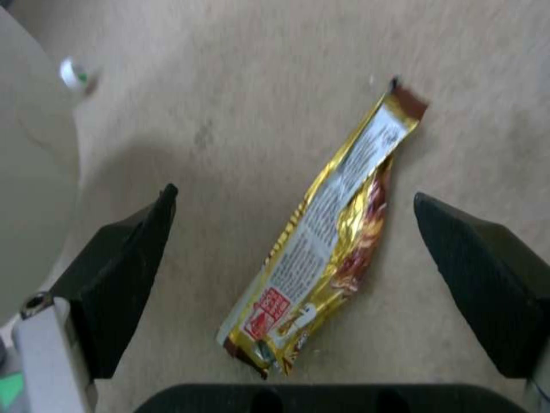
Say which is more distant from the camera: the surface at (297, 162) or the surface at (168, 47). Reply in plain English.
The farther one is the surface at (168, 47).

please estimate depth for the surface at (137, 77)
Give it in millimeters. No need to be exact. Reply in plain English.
Estimated at 350mm.

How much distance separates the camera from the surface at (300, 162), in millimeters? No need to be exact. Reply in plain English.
Approximately 226mm.

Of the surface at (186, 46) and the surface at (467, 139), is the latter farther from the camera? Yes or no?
no

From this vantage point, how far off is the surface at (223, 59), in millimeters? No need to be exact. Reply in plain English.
300mm.

